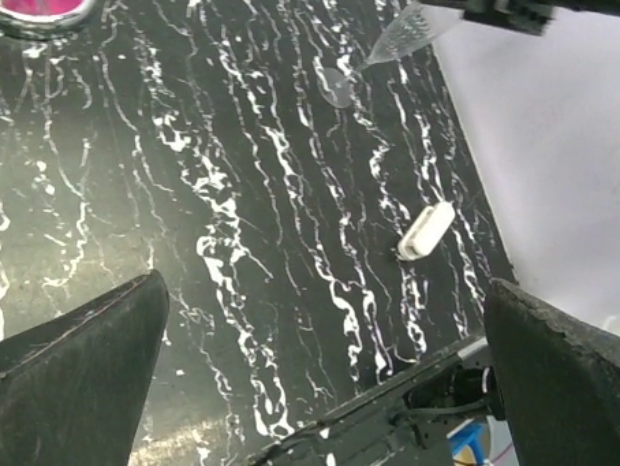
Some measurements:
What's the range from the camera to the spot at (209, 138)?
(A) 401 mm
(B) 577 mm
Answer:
B
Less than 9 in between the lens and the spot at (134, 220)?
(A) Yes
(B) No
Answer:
B
